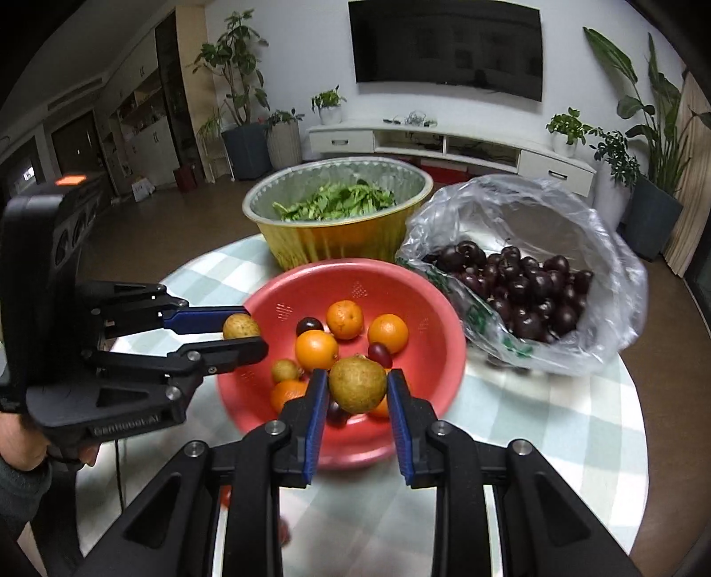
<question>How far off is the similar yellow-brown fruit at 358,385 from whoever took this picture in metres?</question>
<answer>0.11 metres</answer>
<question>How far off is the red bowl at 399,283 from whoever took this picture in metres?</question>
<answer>0.25 metres</answer>
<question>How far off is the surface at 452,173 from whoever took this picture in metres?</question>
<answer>1.54 metres</answer>
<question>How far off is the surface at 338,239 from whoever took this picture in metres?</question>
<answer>0.27 metres</answer>
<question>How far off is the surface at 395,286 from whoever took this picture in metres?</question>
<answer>0.25 metres</answer>
